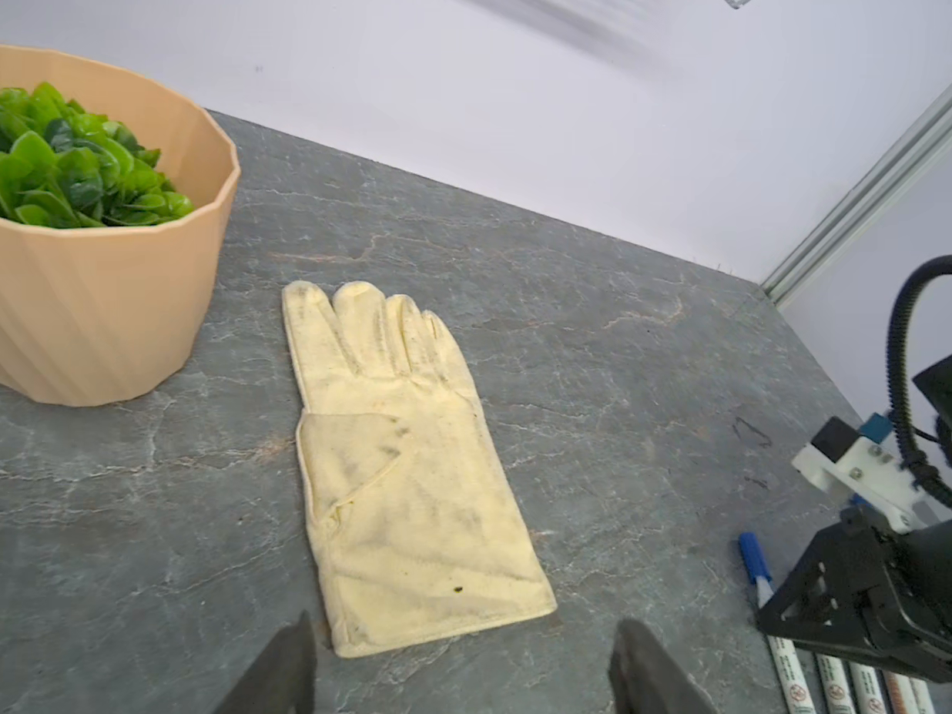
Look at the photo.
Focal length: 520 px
For avoiding the white pen at (787, 662), which lateral direction is correct for the gripper?
Options: right | left
left
Horizontally, is the blue pen cap at (751, 552) to the left or right of the gripper in the frame?
Options: left | right
right
Along the gripper's pointing axis, does a displacement of 7cm leave the fingertips short of the plane level with the white pen at (787, 662)?
Options: No | Yes
Yes
From the white pen at (787, 662), which vertical direction in the image leads to the blue pen cap at (751, 552)? Say up or down.
Options: up | down
up
